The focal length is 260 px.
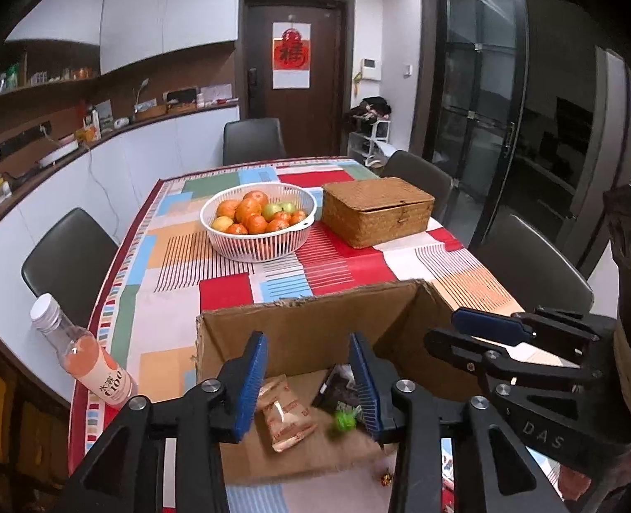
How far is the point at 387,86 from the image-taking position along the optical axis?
1842 millimetres

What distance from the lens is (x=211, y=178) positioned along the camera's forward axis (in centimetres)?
90.4

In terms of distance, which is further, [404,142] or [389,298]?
[404,142]

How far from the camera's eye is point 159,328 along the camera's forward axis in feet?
1.176

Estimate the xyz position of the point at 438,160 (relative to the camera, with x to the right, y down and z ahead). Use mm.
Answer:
(932, -739, 1684)

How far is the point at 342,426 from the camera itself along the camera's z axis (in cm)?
24.2

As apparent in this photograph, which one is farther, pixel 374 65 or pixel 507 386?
pixel 374 65

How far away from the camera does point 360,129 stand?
2.038 metres

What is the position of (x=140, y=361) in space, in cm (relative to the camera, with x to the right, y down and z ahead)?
(-27.3, 16.0, 30.4)

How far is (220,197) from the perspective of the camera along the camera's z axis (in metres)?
0.597

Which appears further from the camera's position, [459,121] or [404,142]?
[404,142]

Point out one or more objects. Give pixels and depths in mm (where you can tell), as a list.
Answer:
- drink bottle [83,357]
- small green sweet [344,421]: 242 mm
- fruit basket [257,241]: 458 mm
- cardboard box [307,324]: 246 mm
- tan packet [286,415]: 230 mm
- wicker box [377,216]: 520 mm

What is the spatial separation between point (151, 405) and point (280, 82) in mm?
2434

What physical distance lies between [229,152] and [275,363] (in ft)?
4.840

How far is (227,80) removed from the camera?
1573mm

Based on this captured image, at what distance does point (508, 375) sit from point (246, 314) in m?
0.201

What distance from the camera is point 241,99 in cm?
175.1

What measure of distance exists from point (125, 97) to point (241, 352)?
225.5cm
